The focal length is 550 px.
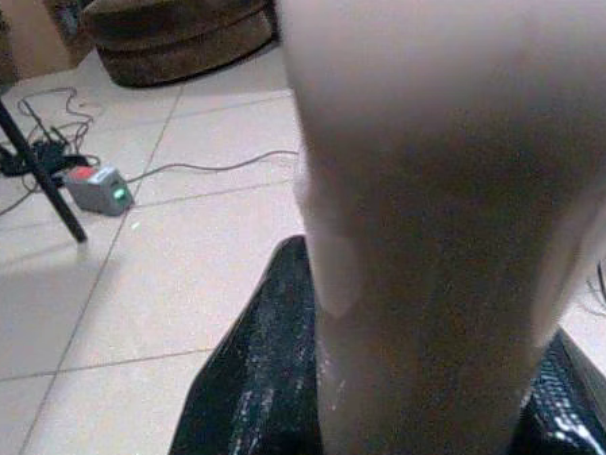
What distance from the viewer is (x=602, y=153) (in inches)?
1.90

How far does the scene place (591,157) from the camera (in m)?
0.048

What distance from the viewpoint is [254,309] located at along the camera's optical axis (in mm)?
77

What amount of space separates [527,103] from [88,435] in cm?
101.3

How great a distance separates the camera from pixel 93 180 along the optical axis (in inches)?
54.62

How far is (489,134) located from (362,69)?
12mm

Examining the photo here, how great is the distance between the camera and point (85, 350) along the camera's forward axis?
107.7 centimetres

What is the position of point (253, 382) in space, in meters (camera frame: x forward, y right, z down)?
(0.059, -0.005, 0.016)

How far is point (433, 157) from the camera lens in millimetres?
47

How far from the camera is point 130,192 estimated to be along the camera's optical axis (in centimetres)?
143.4

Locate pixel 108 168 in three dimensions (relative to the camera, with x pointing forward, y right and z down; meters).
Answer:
(1.408, -0.484, -0.149)

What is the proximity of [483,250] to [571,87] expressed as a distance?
0.016m

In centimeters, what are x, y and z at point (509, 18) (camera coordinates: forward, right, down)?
(4.6, 1.8, -1.8)

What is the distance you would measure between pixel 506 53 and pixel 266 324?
3.9cm

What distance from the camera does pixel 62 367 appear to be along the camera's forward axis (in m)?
1.056

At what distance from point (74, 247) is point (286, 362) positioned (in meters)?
1.407

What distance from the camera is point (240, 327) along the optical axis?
0.071 meters
